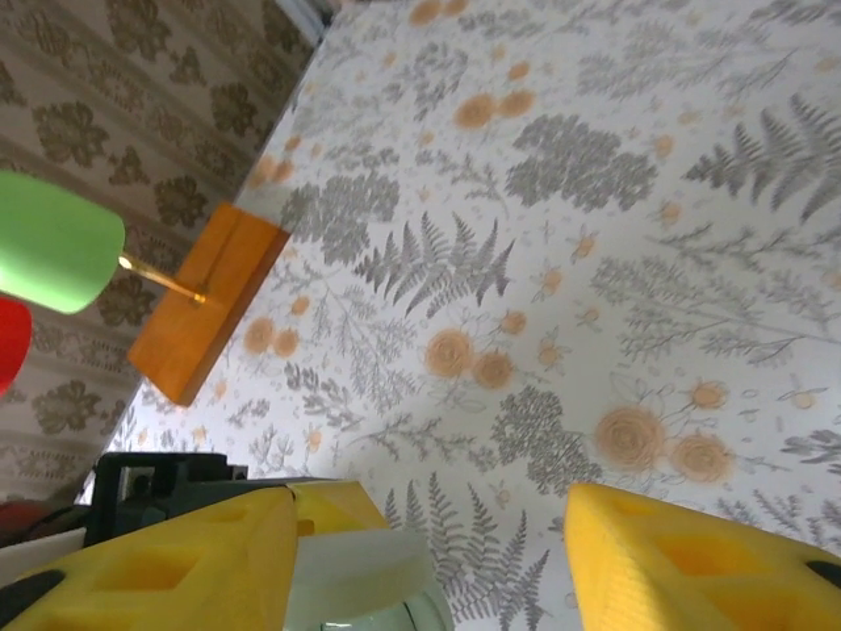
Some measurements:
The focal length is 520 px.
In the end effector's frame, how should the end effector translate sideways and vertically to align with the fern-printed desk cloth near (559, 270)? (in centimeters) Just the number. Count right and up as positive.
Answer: [10.4, -6.3]
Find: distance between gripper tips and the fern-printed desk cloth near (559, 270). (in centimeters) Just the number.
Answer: 32.3
